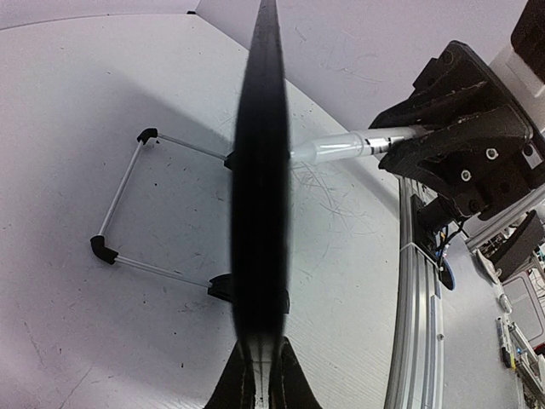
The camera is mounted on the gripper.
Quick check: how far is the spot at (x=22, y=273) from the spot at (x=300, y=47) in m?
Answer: 0.718 metres
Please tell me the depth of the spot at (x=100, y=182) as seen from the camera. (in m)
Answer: 0.235 metres
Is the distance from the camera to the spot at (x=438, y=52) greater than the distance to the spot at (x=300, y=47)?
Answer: no
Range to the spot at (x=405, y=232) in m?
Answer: 0.513 metres
